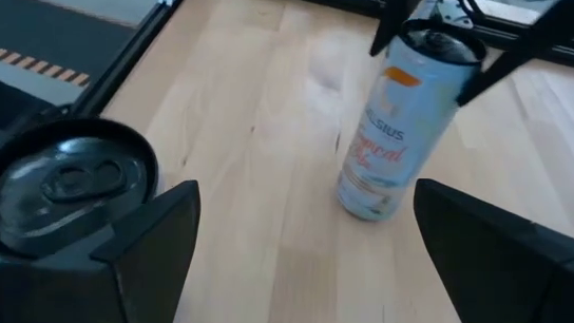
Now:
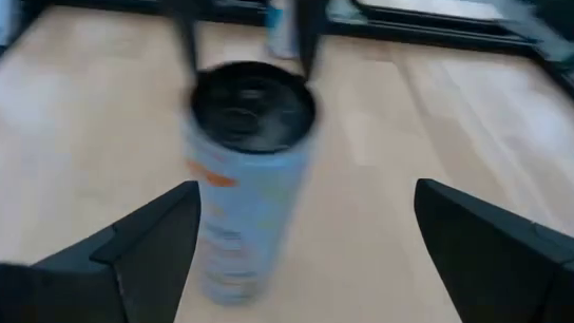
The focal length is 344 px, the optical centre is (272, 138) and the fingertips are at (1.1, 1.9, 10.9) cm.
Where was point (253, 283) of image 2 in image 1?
[389, 198]
